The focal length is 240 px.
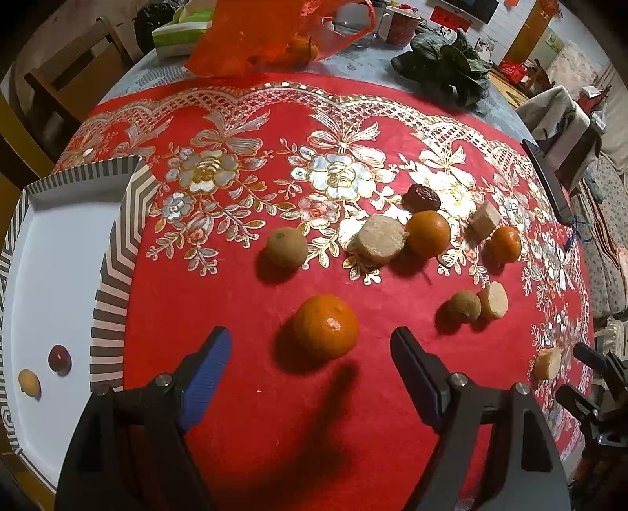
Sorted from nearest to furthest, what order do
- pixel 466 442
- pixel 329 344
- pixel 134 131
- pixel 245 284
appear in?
1. pixel 466 442
2. pixel 329 344
3. pixel 245 284
4. pixel 134 131

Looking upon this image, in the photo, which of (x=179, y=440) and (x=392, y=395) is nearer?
(x=179, y=440)

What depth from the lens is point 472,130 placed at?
0.777 ft

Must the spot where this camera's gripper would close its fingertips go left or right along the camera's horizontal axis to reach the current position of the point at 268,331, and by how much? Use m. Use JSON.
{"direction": "left", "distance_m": 0.026}

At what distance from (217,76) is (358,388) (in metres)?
0.35

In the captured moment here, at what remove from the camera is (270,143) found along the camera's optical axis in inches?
7.27

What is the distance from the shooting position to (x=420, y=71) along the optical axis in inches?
9.79

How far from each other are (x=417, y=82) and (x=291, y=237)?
335 millimetres

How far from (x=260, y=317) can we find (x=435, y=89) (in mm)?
361

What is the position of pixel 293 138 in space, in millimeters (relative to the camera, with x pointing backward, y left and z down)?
(-189, 16, -109)

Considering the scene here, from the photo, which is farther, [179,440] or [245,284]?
[245,284]

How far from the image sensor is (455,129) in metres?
0.23

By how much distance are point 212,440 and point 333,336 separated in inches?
4.16

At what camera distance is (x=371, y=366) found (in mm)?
139

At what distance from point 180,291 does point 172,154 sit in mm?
127

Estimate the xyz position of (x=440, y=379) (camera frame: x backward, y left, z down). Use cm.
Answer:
(-7.1, -4.7, 4.2)

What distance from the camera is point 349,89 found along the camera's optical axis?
0.742 feet

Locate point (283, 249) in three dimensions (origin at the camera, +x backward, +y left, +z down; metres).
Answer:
(-0.138, 0.016, -0.009)

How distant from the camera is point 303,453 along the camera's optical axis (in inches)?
4.62

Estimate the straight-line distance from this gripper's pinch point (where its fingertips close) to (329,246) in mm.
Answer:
57

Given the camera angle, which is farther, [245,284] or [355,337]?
[245,284]

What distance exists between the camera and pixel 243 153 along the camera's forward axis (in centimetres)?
17.9

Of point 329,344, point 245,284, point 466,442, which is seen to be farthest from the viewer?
point 245,284

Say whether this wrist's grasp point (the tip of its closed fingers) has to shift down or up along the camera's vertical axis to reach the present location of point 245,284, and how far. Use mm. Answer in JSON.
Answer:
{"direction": "up", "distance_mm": 22}

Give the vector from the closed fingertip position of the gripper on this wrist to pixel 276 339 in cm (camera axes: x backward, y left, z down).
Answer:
(-0.9, 2.1, 1.0)

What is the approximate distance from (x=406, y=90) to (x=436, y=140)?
107 millimetres

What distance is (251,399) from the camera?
12.6 centimetres
